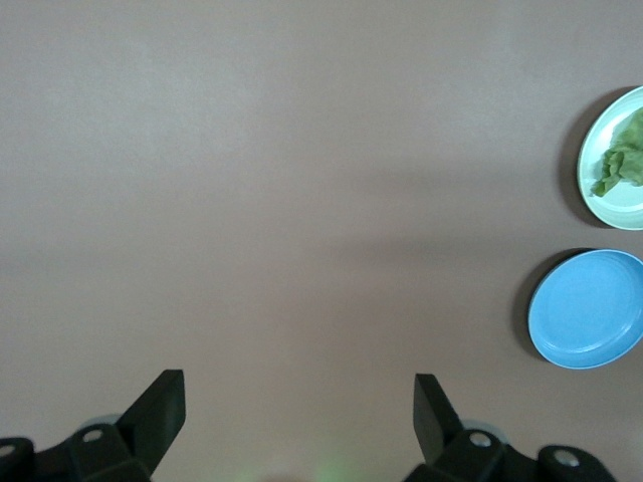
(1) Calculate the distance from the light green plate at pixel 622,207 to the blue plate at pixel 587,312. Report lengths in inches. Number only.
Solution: 6.7
